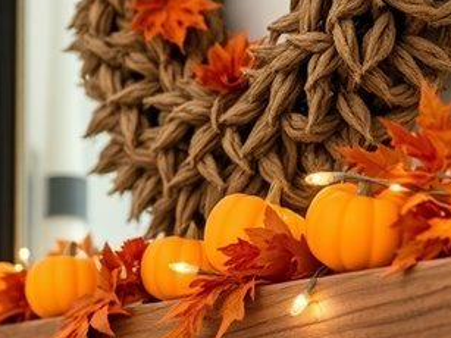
1. What is the range offset of the red maple leaf at pixel (169, 9) behind the autumn leaf at pixel (203, 307)?
a. 0.08 metres b. 0.17 metres c. 0.35 metres
c.
2. What is the range offset of the spot at (127, 121) behind the orange pumpkin at pixel (241, 222)?
a. 0.52 metres b. 0.30 metres
b.
3. What is the range offset of the spot at (296, 160) behind the spot at (379, 244)?
a. 0.28 metres b. 0.17 metres c. 0.45 metres
a.
